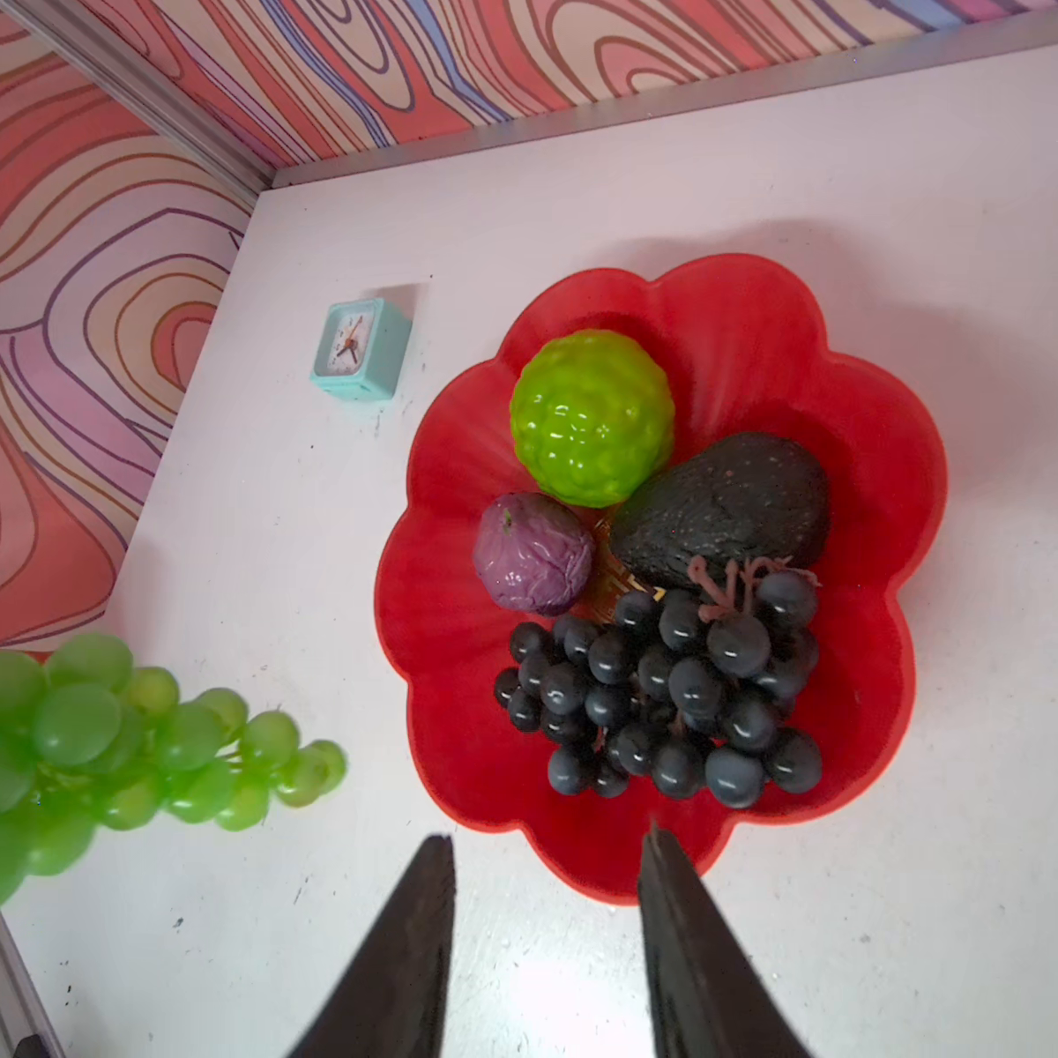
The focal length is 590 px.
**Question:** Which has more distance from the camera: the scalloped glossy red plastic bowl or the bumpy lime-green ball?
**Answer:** bumpy lime-green ball

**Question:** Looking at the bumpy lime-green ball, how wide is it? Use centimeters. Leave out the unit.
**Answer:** 7.2

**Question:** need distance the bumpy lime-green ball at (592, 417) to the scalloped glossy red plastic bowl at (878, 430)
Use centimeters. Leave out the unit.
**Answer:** 11.0

